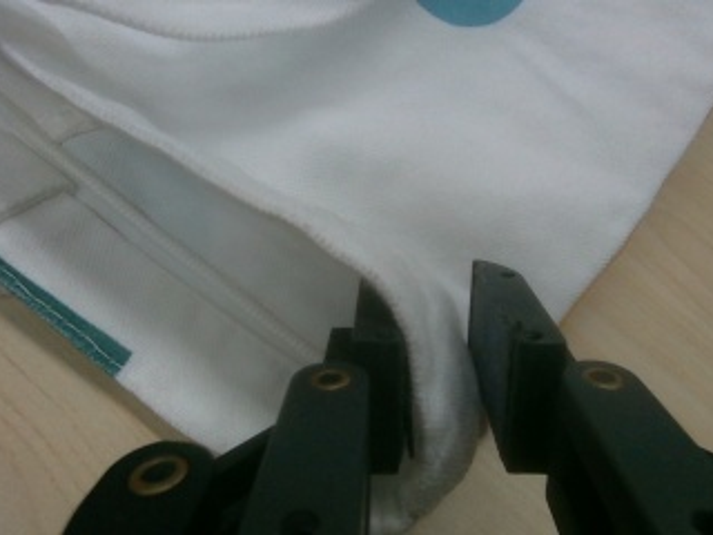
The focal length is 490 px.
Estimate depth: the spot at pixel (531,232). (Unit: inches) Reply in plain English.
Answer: Looking through the camera, the spot at pixel (531,232) is about 5.9 inches away.
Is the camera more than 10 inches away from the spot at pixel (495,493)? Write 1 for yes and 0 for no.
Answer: 0
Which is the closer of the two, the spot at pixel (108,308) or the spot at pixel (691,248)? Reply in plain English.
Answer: Of the two, the spot at pixel (108,308) and the spot at pixel (691,248), the one nearest the camera is the spot at pixel (108,308).
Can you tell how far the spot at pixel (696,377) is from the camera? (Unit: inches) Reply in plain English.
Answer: The distance between the lens and the spot at pixel (696,377) is 5.8 inches.
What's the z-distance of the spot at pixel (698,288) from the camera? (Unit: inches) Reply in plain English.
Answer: The distance from the camera to the spot at pixel (698,288) comes out to 6.4 inches.
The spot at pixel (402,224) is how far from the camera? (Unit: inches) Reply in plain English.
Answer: The camera is separated from the spot at pixel (402,224) by 5.8 inches.
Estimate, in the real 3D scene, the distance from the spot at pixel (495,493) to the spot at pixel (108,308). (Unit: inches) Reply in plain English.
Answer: Straight-line distance, the spot at pixel (495,493) to the spot at pixel (108,308): 4.4 inches.
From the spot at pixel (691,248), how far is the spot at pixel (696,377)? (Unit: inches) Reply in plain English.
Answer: The actual distance between the spot at pixel (691,248) and the spot at pixel (696,377) is close to 2.0 inches.
